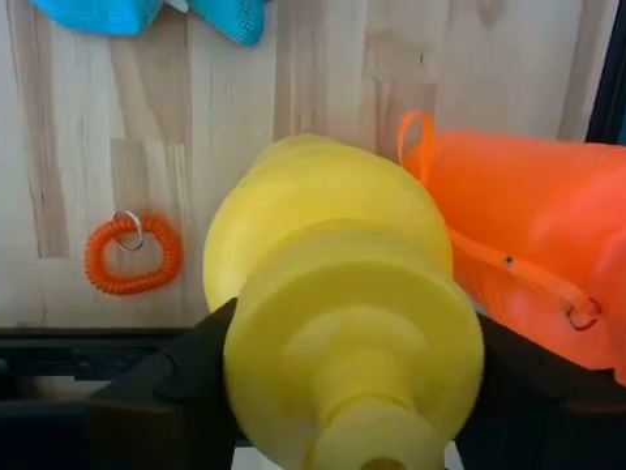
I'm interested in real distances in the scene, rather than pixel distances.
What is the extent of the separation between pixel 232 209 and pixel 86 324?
19.2cm

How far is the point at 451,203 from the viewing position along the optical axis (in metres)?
0.166

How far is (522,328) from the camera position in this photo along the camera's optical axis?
0.132m

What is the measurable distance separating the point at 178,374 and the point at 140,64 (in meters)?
0.196

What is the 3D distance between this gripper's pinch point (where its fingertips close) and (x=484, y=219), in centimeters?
6.6

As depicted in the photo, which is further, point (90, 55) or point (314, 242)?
point (90, 55)

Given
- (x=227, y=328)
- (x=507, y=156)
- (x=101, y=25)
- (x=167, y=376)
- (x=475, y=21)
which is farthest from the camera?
(x=475, y=21)

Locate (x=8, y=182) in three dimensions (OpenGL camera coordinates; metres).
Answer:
(-0.164, 0.028, -0.222)

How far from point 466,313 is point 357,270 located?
0.020 metres

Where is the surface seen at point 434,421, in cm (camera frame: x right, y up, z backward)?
(2.1, -3.3, -7.4)

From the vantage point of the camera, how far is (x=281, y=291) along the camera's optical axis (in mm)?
67

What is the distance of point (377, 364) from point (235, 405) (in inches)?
1.08

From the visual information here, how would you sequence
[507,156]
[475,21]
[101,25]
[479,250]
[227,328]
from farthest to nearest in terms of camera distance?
[475,21], [101,25], [507,156], [479,250], [227,328]

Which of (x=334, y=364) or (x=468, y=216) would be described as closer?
(x=334, y=364)

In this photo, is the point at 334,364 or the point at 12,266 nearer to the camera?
the point at 334,364

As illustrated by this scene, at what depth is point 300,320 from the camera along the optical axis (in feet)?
0.226

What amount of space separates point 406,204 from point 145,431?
3.12 inches

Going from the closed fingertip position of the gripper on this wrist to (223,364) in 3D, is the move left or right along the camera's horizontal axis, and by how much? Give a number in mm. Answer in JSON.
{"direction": "left", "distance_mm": 23}

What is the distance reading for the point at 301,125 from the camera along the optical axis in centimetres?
23.3

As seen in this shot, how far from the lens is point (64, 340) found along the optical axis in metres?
0.244

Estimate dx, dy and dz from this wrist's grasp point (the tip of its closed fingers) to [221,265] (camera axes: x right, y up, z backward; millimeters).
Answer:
(-31, 12, -1)

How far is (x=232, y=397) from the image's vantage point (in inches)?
2.91

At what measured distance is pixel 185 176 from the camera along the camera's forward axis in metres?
0.233

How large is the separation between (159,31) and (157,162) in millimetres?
66

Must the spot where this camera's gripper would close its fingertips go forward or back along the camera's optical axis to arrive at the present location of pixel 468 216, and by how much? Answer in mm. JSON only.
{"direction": "forward", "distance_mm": 42}

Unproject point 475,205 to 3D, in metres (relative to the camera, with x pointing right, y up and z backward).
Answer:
(0.058, 0.010, -0.152)

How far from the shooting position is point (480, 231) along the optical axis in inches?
5.62
